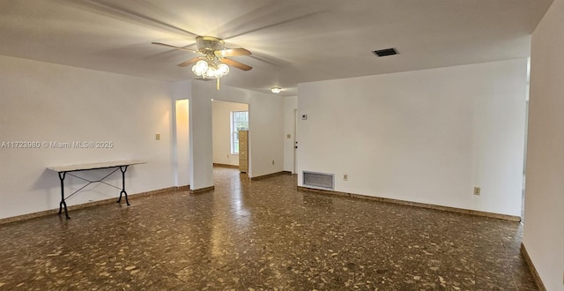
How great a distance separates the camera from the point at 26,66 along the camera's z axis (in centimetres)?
390

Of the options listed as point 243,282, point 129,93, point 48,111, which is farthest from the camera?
point 129,93

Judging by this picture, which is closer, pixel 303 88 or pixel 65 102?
pixel 65 102

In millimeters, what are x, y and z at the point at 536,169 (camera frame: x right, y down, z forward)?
(2254, 215, 2426)

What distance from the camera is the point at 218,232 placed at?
11.3 feet

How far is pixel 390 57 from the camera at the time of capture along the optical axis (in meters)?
3.76

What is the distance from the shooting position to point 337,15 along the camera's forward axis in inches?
94.0

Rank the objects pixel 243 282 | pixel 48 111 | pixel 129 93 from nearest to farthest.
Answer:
pixel 243 282
pixel 48 111
pixel 129 93

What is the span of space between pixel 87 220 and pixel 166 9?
333cm

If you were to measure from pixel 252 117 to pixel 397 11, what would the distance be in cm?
511

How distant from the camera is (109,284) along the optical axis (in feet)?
7.55

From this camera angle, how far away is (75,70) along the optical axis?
4359mm

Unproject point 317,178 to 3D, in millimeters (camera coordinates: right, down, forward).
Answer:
(749, 694, 5746)

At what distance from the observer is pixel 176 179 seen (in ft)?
19.4

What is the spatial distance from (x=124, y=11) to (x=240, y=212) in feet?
9.94

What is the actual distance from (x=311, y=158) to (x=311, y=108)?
1.05 m

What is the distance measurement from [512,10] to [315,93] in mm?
3556

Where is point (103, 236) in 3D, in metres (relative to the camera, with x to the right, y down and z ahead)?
(-2.17, 1.11, 3.32)

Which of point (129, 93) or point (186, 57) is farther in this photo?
point (129, 93)

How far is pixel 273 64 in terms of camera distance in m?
4.13

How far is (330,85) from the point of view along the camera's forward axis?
214 inches

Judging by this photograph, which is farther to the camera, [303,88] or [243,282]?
[303,88]

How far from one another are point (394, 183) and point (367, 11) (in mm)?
3365
